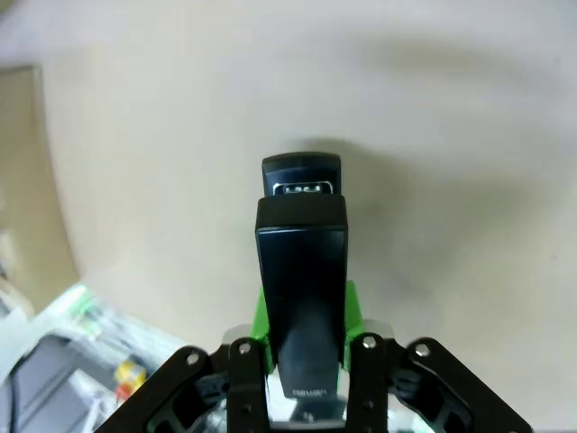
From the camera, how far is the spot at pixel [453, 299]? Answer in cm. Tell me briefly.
The spot at pixel [453, 299] sits about 17.9 cm away.

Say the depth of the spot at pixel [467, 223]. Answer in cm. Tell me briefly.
Looks like 15.6 cm.

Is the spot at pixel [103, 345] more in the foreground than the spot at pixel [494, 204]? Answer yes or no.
no

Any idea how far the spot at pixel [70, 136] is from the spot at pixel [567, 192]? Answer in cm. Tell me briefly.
I get 35.8 cm.

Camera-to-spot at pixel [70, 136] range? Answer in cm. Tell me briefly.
The spot at pixel [70, 136] sits about 23.6 cm away.

